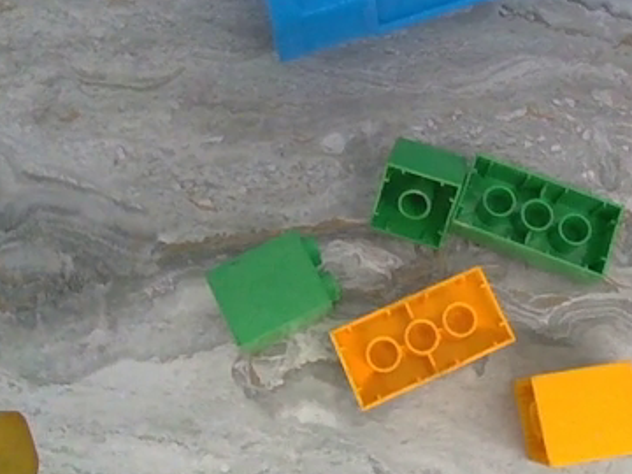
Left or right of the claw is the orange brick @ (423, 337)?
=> Right
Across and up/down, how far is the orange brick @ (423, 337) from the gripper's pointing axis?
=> 0.020 m to the right, then 0.094 m down
